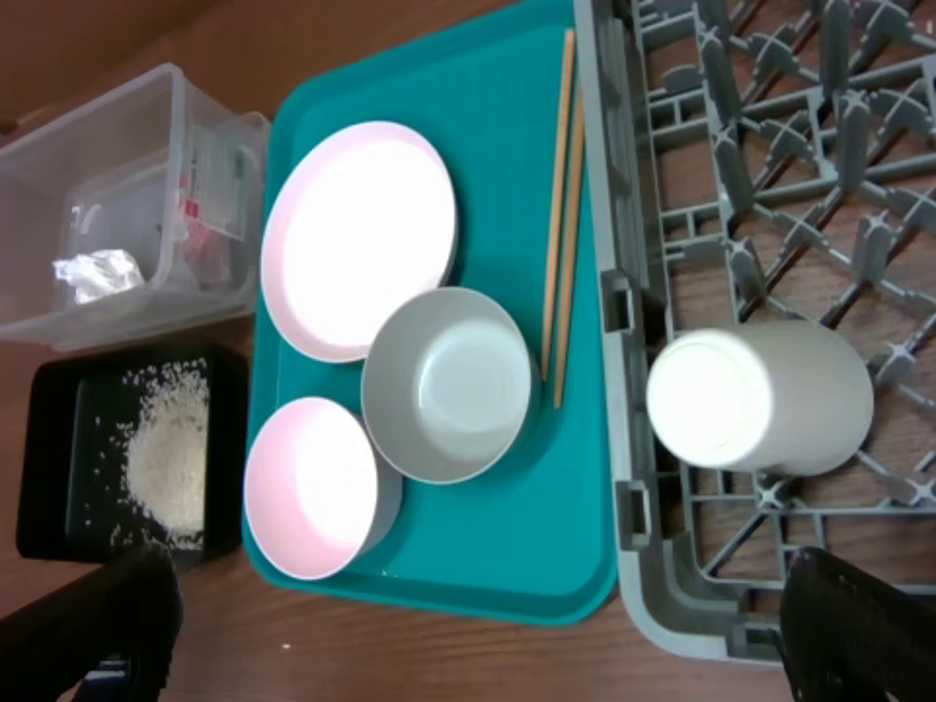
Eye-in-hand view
### What's the left/right, up/down, in/out move that gets the jaws onto the chopstick at (x=564, y=106), in cm? Round it. Just the number. Use signs: + is right and down and forward.
5, -4, 38

### In which direction and by how much should the end effector translate sideways to align with the bowl at (x=451, y=389), in cm? Round it. Just the number. Positive means right.
-2

